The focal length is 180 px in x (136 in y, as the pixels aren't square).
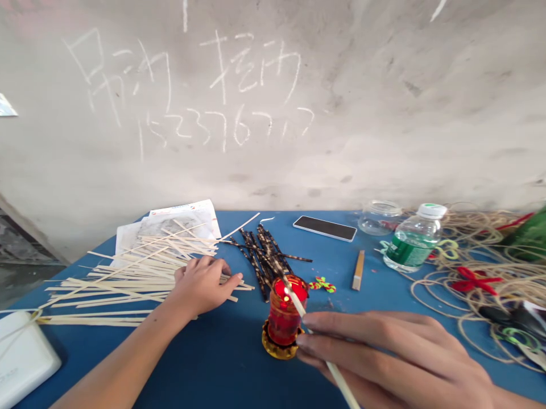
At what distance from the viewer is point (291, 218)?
1.939 feet

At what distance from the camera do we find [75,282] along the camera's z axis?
1.011 ft

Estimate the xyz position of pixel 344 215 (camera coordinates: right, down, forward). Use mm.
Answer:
(239, 49, 630)

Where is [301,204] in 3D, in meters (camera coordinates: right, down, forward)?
(0.105, -0.001, 0.684)

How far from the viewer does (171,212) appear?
2.048ft

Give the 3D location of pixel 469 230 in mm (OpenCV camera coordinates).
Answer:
(513, 90, 523)

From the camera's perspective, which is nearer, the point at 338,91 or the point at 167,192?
the point at 338,91

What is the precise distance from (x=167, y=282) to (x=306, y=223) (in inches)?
15.94

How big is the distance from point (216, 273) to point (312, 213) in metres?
0.43

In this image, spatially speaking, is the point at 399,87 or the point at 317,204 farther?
the point at 317,204

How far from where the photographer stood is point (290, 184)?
24.88 inches

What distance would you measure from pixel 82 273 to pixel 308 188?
26.11 inches

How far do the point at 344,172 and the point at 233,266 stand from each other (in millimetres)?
503

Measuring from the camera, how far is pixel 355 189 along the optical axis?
650 mm

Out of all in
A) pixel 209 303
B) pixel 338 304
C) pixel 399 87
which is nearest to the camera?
pixel 209 303

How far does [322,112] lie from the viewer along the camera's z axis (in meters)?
0.50

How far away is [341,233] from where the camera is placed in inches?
20.34

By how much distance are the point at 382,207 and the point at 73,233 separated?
51.72 inches

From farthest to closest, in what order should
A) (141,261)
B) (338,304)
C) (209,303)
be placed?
1. (141,261)
2. (338,304)
3. (209,303)

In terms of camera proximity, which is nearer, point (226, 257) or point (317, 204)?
point (226, 257)

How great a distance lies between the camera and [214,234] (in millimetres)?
494

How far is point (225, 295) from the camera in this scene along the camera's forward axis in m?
0.27

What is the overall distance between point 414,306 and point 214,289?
335 millimetres
